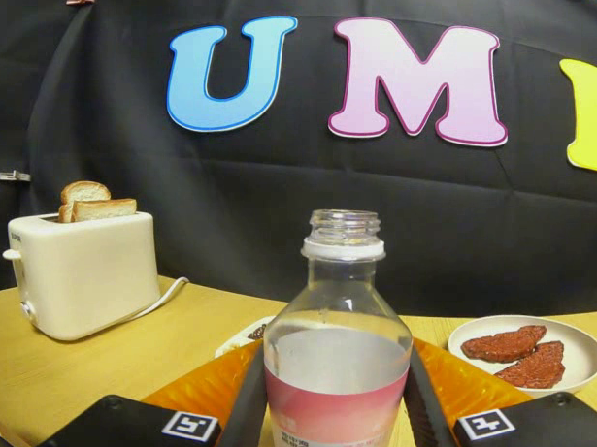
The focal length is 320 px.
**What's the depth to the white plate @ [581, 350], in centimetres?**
roughly 23.4 cm

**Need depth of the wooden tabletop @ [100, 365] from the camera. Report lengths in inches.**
roughly 10.3 in

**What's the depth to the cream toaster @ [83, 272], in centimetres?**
roughly 30.5 cm

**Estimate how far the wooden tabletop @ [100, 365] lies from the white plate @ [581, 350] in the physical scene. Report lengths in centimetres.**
roughly 55.1 cm

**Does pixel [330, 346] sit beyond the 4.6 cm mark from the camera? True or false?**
true

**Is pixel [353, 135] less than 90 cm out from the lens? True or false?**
true

